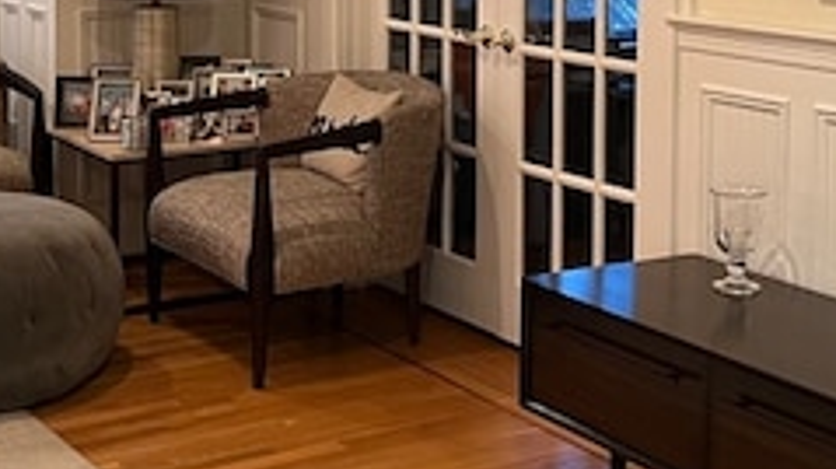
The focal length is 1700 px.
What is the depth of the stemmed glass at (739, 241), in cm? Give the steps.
Endpoints: (739, 185), (739, 298)
Real span ≈ 24.2 cm
Span in the image = 298 − 185 = 113 px
Depth = focal length × real span / span in the image = 1700 × 24.2 / 113 = 364.1 cm
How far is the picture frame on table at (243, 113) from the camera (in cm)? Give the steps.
Endpoints: (235, 63), (239, 137)
Real span ≈ 23.3 cm
Span in the image = √((239 − 235)² + (137 − 63)²) = 74 px
Depth = focal length × real span / span in the image = 1700 × 23.3 / 74 = 535.3 cm
